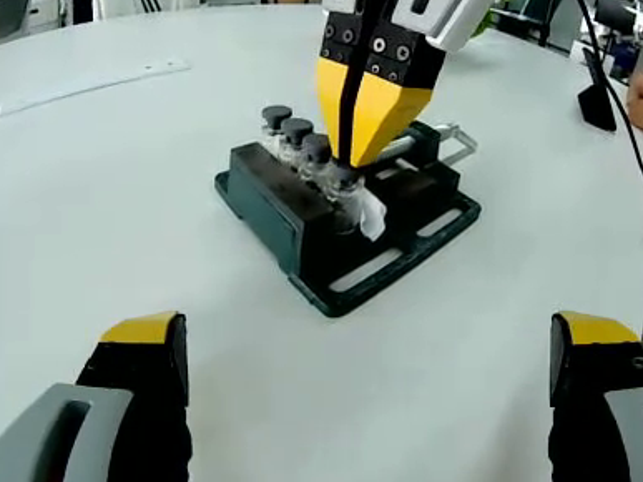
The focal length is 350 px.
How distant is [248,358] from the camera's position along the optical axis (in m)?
0.156

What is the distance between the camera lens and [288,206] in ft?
0.561

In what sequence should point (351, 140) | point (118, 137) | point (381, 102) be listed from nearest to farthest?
1. point (381, 102)
2. point (351, 140)
3. point (118, 137)

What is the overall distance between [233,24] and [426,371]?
82.3 centimetres

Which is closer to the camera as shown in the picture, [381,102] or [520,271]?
[381,102]

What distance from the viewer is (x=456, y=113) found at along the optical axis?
1.322ft

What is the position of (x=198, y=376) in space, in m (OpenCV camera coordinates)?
(-0.056, 0.063, 0.145)

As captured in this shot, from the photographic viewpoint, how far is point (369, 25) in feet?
0.415

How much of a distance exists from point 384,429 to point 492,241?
0.155 metres

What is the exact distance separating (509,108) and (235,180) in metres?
0.453

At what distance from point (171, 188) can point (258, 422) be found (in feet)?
0.570

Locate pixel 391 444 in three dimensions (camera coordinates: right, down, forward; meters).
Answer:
(0.026, 0.088, 0.129)

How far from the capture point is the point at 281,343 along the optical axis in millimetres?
164

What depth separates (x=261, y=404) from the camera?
0.457ft

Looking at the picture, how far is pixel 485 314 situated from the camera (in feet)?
0.596

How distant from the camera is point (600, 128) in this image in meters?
0.466

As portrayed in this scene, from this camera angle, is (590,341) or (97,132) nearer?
(590,341)

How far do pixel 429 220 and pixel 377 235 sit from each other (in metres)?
0.074

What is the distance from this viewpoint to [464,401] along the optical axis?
5.67 inches

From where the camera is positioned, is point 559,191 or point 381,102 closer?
point 381,102

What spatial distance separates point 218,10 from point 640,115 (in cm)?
119.8

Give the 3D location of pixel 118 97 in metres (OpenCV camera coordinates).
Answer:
(-0.250, -0.155, 0.345)

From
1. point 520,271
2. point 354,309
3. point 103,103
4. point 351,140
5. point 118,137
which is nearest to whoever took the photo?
point 351,140
